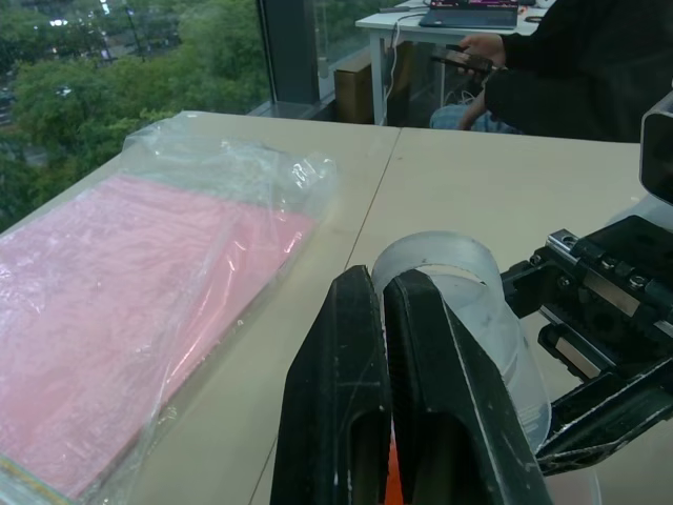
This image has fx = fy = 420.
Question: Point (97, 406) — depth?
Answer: 25.3 cm from the camera.

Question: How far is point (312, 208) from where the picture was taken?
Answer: I'd say 42.5 cm.

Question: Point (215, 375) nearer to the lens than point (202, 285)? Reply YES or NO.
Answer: YES.

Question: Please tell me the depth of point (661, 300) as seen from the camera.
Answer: About 12.3 cm.

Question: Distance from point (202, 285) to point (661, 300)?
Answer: I'd say 29.6 cm.

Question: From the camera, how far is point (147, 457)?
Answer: Roughly 24.2 cm.

